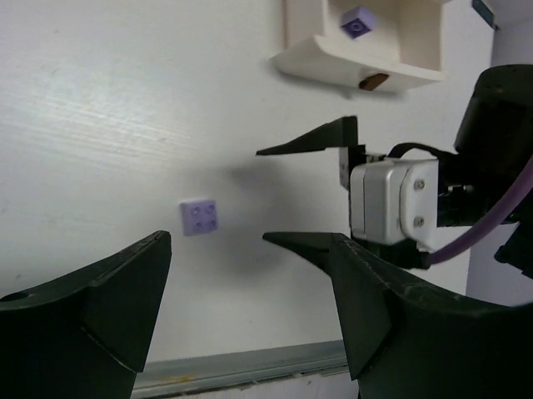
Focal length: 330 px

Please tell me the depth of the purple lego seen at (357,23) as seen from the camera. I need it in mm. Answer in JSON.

{"value_mm": 433}

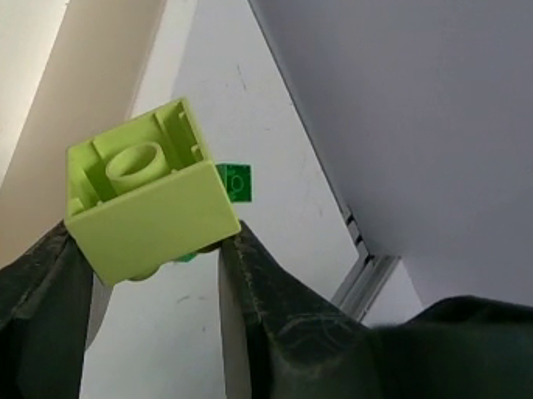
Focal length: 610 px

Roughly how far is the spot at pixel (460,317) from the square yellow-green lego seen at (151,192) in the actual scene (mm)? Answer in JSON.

{"value_mm": 241}

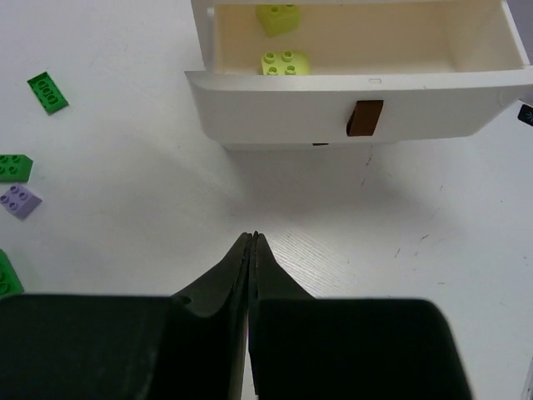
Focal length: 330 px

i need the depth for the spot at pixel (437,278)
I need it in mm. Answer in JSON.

{"value_mm": 407}

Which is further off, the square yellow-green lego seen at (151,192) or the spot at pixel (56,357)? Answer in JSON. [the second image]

{"value": "square yellow-green lego seen at (151,192)"}

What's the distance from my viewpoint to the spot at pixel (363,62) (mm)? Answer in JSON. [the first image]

{"value_mm": 379}

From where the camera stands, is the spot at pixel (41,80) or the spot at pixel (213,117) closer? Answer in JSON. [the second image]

{"value": "spot at pixel (41,80)"}

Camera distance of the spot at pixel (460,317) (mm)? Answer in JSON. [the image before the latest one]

{"value_mm": 324}

